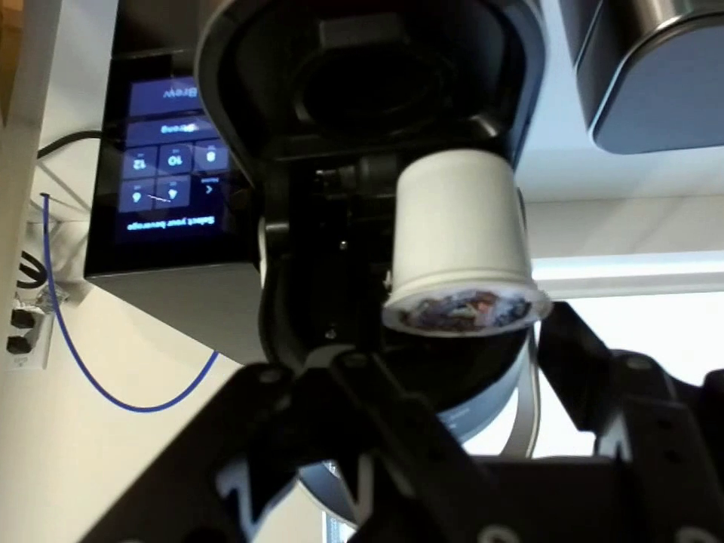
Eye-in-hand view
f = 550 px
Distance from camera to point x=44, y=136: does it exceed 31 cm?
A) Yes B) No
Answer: A
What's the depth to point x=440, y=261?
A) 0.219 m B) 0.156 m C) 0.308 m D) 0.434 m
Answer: B
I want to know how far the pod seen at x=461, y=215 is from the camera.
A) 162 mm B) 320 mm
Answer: A
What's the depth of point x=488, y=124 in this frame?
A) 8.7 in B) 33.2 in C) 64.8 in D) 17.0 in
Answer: A
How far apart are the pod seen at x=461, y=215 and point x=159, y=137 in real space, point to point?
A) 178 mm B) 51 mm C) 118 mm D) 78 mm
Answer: A
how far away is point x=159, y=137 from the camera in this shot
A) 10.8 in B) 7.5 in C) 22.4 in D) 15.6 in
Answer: A
